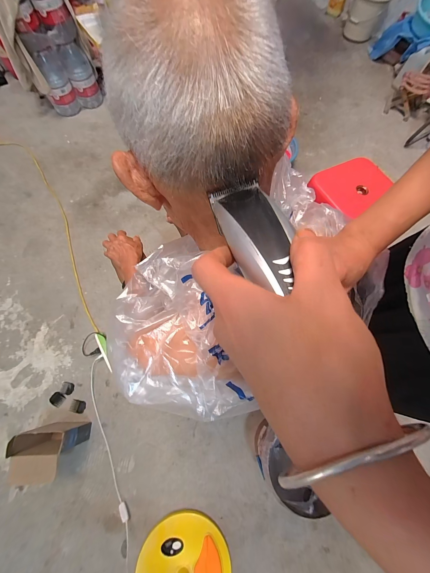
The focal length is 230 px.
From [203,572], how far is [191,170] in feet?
3.820

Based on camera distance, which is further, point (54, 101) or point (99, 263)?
point (54, 101)

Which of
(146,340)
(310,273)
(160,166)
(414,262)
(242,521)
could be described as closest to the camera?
(310,273)

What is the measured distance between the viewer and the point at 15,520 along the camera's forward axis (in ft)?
2.710

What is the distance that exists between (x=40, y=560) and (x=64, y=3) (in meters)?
2.506

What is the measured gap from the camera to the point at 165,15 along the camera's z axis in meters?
0.142

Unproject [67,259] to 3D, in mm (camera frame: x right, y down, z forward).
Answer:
(-765, -141, 1197)

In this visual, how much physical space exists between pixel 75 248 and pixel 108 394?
0.762 meters

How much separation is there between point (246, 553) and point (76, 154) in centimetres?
210.4

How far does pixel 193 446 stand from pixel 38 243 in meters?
1.260

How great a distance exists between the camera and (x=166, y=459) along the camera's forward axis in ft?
2.789

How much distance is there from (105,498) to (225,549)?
1.458 ft

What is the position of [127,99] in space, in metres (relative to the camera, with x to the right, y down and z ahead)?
(-0.066, -0.141, 0.173)

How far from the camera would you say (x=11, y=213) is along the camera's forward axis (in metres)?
1.283

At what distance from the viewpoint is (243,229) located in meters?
0.157

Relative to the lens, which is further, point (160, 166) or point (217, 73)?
point (160, 166)

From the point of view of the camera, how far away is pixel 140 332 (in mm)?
269

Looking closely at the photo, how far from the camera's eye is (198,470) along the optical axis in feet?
2.785

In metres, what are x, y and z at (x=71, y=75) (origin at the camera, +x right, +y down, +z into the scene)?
(-0.978, -1.436, 1.567)

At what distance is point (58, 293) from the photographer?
1127mm

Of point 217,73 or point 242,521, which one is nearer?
point 217,73

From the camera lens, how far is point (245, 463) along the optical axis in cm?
84.1

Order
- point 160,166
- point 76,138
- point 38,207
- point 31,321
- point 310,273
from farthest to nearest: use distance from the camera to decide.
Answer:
point 76,138, point 38,207, point 31,321, point 160,166, point 310,273
